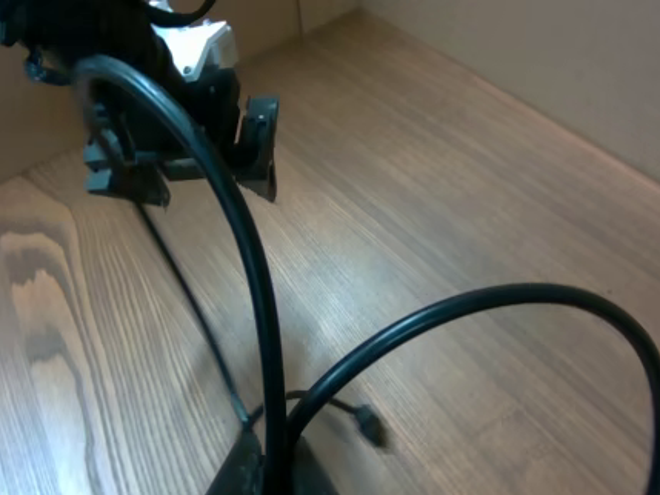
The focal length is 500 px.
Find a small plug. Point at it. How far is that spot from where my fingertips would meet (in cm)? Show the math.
Where the fingertips would meet: at (274, 458), depth: about 9.5 cm
Small plug: at (374, 431), depth: about 41.7 cm
Forward = object depth - fingertip depth = 41.7 - 9.5 = 32.2 cm
Right of the fingertips: about 8.3 cm
Down from the fingertips: about 9.6 cm
Straight-line distance = sqrt(forward^2 + right^2 + down^2) = sqrt(32.2^2 + 8.3^2 + 9.6^2) = 34.6 cm
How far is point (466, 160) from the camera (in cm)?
57.5
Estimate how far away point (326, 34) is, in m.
0.783
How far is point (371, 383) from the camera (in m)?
0.442
